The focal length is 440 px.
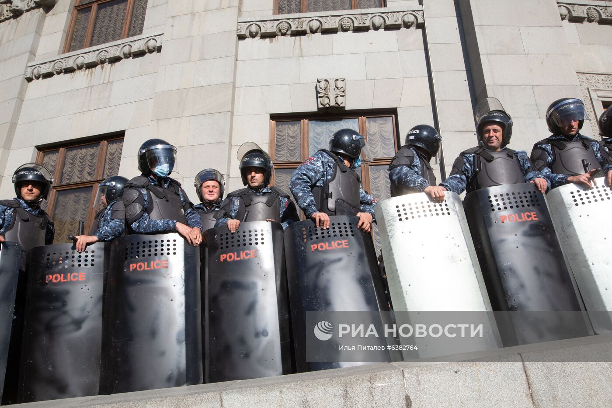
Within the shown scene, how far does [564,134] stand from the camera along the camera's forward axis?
473 centimetres

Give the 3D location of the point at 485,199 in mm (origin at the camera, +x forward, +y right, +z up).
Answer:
(3688, 1508, 37)

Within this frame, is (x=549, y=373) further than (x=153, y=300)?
No

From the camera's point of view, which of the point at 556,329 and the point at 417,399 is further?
the point at 556,329

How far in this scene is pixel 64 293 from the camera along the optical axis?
12.3ft

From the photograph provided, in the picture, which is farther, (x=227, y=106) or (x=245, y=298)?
(x=227, y=106)

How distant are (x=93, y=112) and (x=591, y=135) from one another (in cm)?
909

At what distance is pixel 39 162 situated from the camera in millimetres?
8977

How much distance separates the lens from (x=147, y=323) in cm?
345

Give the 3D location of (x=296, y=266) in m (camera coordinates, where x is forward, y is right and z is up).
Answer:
(3.62, -0.08, -0.51)

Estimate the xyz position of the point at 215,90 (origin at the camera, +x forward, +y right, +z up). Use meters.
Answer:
(7.97, -1.65, 2.06)

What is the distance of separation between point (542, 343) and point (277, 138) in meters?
5.92

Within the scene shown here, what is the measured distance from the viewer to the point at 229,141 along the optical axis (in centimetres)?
752

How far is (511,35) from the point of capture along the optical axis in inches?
301

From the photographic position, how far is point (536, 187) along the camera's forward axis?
3.75 meters

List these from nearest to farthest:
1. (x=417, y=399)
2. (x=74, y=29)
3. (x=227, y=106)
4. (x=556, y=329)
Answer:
(x=417, y=399)
(x=556, y=329)
(x=227, y=106)
(x=74, y=29)

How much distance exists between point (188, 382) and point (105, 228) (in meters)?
1.65

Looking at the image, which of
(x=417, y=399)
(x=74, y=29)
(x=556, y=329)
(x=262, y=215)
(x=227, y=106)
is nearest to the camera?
(x=417, y=399)

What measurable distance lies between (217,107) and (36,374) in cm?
528

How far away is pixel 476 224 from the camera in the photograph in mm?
3713

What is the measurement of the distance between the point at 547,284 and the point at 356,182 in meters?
1.91

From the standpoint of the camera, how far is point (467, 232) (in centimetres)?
353

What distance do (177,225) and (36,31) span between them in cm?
927
